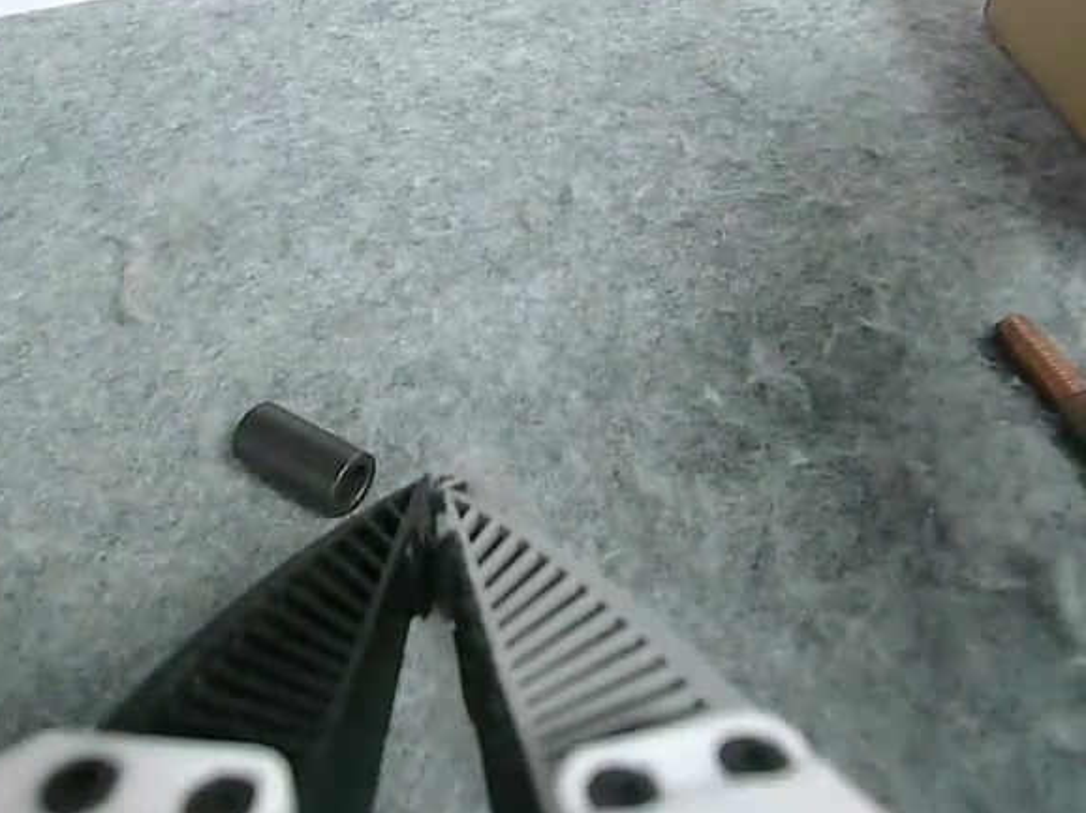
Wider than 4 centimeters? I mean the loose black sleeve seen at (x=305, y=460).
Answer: No
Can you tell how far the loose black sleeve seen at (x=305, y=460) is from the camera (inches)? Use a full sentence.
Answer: From where the picture was taken, the loose black sleeve seen at (x=305, y=460) is about 8.2 inches away.
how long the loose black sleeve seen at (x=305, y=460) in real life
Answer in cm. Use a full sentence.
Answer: The span of the loose black sleeve seen at (x=305, y=460) along its longest direction is 3.8 centimeters.
